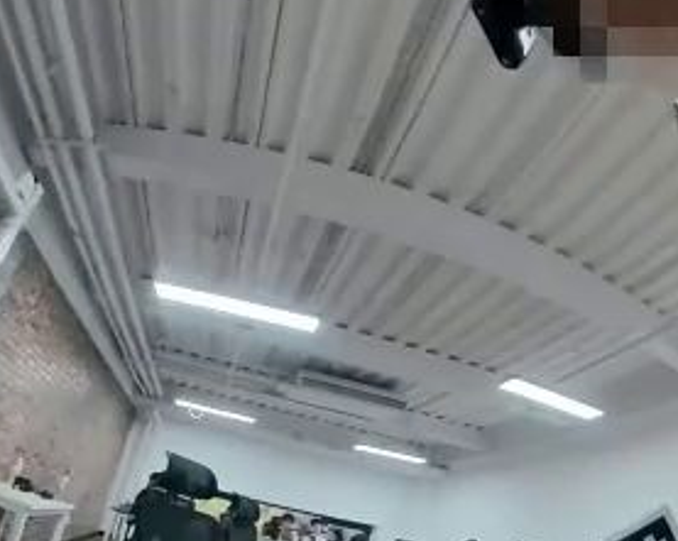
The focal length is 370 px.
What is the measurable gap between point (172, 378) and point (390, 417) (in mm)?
2709

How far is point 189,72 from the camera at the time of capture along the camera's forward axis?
5.668 ft

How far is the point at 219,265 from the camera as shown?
9.480ft

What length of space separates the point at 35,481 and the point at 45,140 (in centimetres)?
257.0

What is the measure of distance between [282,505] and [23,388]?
3377 millimetres

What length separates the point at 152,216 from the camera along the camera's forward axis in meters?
2.488

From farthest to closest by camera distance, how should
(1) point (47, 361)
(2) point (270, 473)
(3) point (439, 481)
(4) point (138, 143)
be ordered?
1. (3) point (439, 481)
2. (2) point (270, 473)
3. (1) point (47, 361)
4. (4) point (138, 143)

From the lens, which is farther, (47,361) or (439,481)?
(439,481)

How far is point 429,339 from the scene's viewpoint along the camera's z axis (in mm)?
3447

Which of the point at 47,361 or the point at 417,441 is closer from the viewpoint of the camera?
the point at 47,361

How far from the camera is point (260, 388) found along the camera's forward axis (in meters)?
4.236

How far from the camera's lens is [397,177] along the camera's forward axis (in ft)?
7.272

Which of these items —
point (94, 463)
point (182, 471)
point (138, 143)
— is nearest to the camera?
point (182, 471)

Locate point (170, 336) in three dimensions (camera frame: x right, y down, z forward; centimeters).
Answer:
(-186.2, 67.8, 381.4)

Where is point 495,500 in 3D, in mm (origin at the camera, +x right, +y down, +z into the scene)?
(2161, 2680, 4164)

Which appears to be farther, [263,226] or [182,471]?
[263,226]

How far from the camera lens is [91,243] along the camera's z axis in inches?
82.33

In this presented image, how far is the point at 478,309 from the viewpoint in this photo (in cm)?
304.8

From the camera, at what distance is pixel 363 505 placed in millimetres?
4227

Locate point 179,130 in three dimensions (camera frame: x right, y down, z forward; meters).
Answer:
(-0.806, -0.804, 1.945)

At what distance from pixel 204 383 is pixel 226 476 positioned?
3.976 ft

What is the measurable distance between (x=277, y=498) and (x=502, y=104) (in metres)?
4.333

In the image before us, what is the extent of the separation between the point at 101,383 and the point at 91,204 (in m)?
2.178
